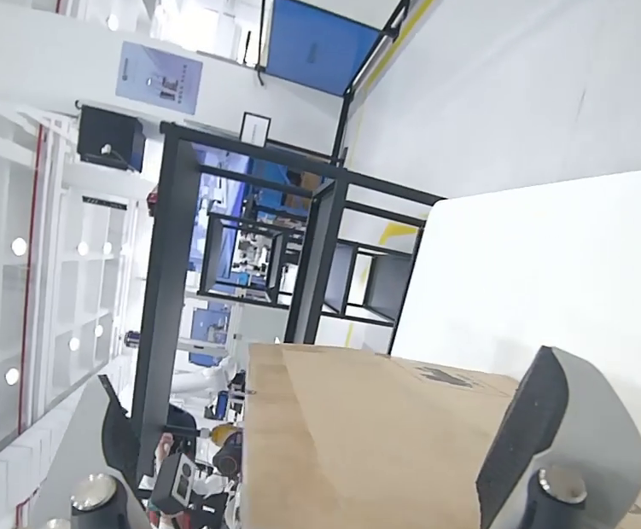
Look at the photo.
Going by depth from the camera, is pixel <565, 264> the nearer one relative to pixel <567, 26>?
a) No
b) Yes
b)
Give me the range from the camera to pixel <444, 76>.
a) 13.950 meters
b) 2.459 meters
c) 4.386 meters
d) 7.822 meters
b)
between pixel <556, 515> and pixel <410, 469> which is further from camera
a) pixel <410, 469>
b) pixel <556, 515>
a)
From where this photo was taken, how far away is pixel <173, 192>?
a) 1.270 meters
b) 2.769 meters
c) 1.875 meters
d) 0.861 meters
d)
